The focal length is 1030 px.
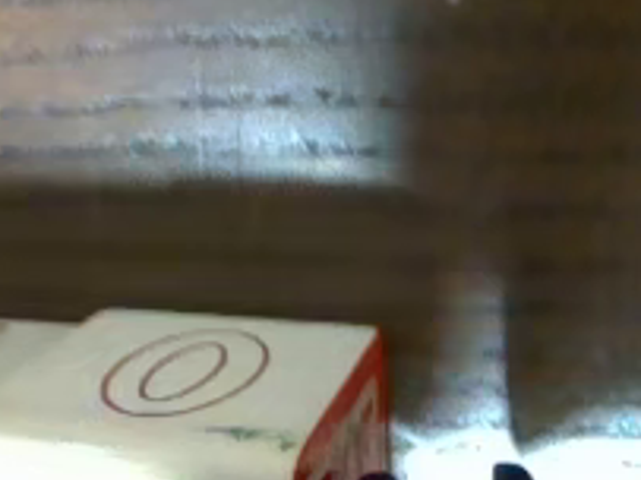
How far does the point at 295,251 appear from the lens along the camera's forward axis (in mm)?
103

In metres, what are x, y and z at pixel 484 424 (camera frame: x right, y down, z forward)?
(0.017, 0.019, 0.104)

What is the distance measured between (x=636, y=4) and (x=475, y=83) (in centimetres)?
1.6

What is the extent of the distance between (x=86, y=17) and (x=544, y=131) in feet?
0.149

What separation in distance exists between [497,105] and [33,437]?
4.8cm

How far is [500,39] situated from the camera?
9.0 cm

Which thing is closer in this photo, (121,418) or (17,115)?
(121,418)

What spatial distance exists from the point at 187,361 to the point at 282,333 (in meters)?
0.010

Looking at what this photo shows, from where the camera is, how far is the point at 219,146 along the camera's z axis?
0.334 ft

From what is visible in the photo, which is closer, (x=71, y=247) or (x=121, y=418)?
(x=121, y=418)

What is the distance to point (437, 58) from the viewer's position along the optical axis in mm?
93

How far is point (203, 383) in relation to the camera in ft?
0.303

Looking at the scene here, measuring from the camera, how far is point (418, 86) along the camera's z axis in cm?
9.4

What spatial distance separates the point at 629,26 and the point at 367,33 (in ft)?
0.078

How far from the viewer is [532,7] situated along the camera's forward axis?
0.089 m

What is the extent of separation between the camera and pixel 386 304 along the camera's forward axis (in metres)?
0.103

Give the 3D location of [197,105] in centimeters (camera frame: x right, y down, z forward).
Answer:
(-1.2, -1.3, 10.1)

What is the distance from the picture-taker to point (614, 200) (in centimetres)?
9.2

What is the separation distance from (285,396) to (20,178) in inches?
1.57

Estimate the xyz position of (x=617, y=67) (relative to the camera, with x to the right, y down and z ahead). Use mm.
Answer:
(26, -15, 88)
